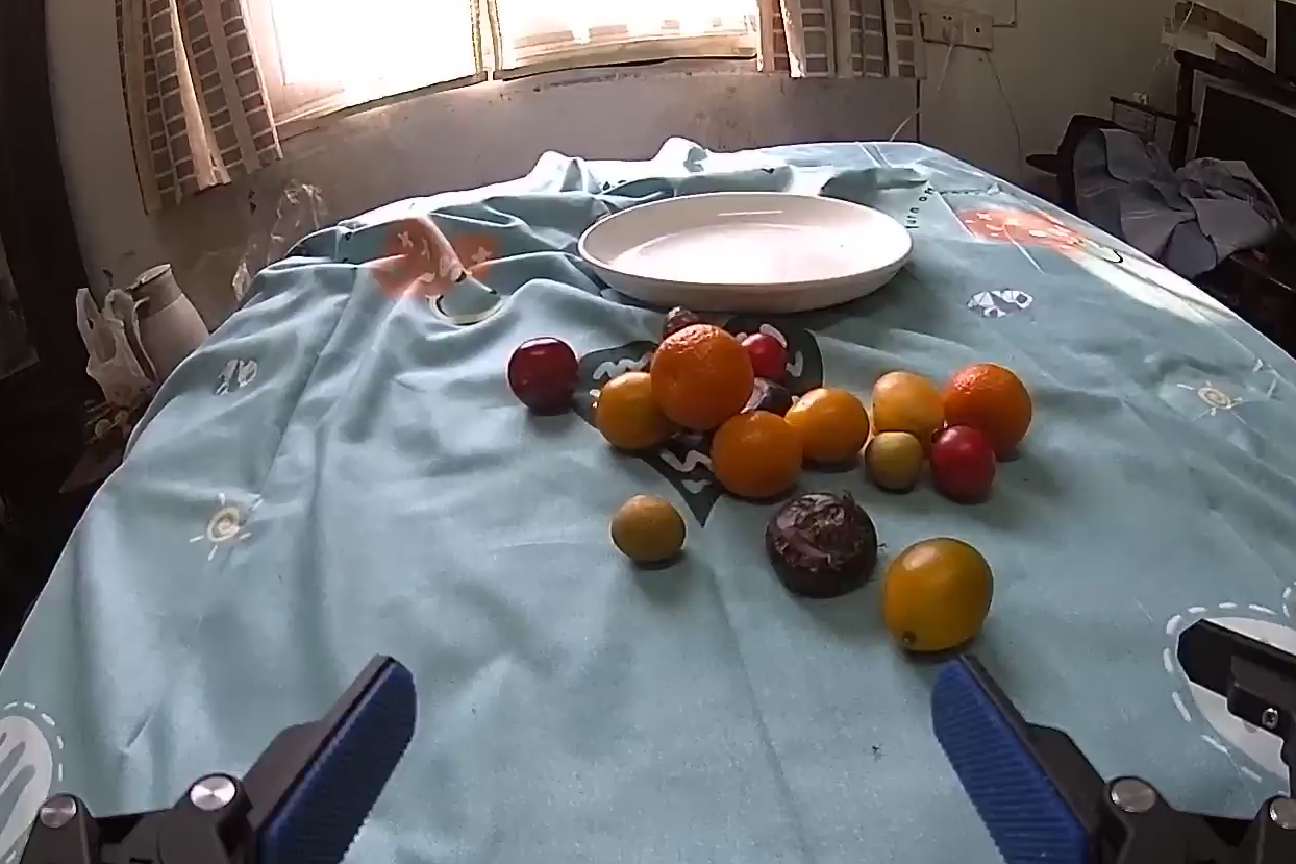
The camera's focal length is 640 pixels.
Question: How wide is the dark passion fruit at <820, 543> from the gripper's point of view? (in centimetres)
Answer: Around 4.3 centimetres across.

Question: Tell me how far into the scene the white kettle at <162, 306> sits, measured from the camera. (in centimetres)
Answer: I'd estimate 78.8 centimetres.

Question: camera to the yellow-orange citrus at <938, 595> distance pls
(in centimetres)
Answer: The yellow-orange citrus at <938, 595> sits about 19.2 centimetres away.

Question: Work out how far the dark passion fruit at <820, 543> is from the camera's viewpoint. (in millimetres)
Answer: About 228 millimetres.

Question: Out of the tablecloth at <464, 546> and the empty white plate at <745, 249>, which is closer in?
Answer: The tablecloth, it seems.

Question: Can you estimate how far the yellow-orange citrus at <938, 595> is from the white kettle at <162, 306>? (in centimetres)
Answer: The distance is about 115.2 centimetres.

